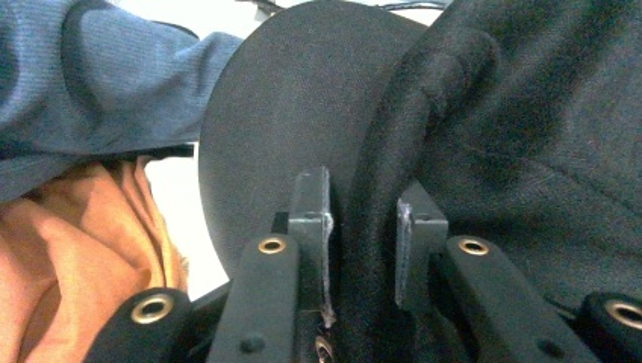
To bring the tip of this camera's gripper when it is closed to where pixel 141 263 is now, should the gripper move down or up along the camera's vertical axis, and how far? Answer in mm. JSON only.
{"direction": "down", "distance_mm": 85}

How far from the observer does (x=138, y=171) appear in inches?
16.03

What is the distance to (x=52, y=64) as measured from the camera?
9.97 inches

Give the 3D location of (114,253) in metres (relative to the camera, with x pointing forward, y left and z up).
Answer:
(0.341, 0.215, -0.075)

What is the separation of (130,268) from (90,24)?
23.6 cm

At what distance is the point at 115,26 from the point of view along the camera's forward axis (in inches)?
10.84

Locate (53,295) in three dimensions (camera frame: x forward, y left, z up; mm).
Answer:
(306, 250, -107)

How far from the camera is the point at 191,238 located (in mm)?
368

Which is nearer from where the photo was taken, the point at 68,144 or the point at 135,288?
the point at 68,144

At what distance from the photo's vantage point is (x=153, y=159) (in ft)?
1.366

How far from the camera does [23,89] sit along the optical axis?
25.1 centimetres

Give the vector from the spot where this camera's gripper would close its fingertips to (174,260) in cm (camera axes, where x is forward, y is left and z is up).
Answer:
(25.5, 17.2, -8.3)

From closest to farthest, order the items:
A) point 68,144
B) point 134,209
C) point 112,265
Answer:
point 68,144, point 112,265, point 134,209

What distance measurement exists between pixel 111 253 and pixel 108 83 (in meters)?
0.172

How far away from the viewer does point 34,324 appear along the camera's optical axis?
0.948ft

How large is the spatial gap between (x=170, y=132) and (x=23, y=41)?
0.130 meters

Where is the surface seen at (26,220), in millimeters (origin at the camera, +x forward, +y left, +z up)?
(320, 288, -38)

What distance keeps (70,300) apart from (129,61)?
22.8 centimetres

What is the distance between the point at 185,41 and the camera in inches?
12.22

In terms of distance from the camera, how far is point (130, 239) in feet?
1.199

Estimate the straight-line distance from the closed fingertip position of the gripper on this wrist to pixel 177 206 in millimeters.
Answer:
328

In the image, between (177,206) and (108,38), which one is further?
(177,206)

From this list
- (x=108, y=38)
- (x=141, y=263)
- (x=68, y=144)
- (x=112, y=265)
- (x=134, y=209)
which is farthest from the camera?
(x=134, y=209)

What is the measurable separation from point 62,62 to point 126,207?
17.2 cm

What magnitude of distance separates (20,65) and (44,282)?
19.0cm
